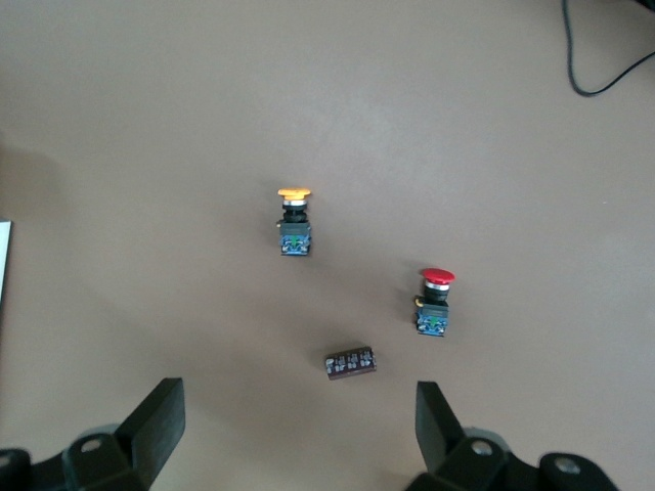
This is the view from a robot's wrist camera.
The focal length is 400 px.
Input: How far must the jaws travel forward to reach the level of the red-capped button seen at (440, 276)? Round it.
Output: 31 centimeters
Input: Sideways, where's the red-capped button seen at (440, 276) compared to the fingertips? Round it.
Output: 15 centimeters right
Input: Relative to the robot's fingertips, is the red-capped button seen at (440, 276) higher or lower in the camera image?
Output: higher
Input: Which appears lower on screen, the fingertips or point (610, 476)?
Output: point (610, 476)
